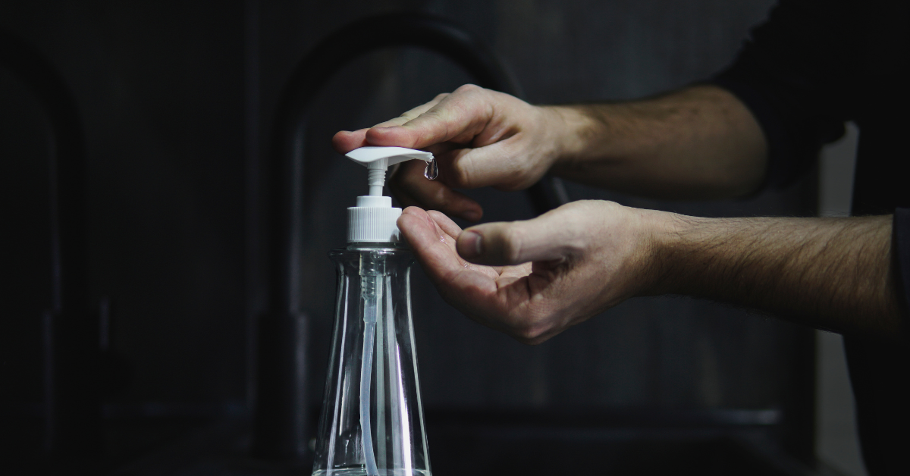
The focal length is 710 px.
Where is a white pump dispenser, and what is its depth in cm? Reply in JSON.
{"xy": [374, 203], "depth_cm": 55.5}
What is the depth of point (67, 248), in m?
0.70
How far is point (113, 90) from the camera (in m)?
0.80
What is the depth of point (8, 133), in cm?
61.3
